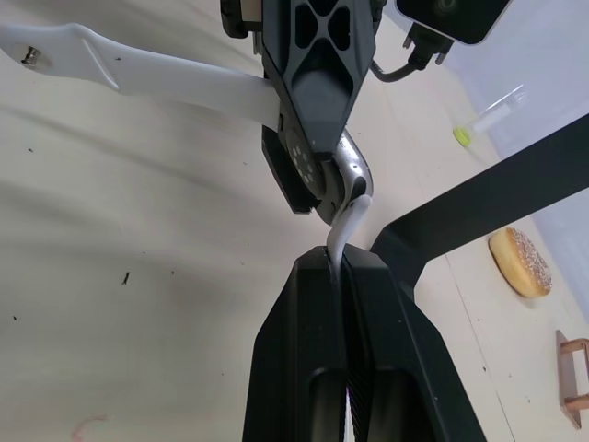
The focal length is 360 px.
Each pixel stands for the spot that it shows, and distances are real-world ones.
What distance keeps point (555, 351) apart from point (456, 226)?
29.7cm

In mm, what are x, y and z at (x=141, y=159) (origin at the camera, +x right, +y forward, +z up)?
(-77, 182, 30)

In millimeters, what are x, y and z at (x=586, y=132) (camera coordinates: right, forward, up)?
(153, 187, 46)

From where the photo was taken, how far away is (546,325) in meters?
0.444

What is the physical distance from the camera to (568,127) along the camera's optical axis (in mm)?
188

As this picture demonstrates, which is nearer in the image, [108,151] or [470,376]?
[108,151]

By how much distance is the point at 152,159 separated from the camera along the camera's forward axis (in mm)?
187

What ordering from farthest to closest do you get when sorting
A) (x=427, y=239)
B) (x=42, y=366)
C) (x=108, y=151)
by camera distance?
1. (x=427, y=239)
2. (x=108, y=151)
3. (x=42, y=366)

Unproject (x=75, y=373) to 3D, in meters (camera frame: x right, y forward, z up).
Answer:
(-0.075, 0.124, -0.053)

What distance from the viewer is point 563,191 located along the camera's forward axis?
0.213 meters

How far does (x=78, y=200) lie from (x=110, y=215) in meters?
0.014

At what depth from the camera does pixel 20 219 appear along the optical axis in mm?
135

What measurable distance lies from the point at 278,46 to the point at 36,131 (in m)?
0.129

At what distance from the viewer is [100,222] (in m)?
0.154

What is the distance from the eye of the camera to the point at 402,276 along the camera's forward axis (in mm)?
281

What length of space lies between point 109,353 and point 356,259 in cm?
10.6

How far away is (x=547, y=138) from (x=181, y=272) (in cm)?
20.5

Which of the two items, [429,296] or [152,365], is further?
[429,296]

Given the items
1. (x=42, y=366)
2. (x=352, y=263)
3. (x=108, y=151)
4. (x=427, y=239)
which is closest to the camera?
(x=352, y=263)

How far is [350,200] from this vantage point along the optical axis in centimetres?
8.3

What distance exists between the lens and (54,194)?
14.8cm

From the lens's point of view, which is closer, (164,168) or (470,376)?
(164,168)
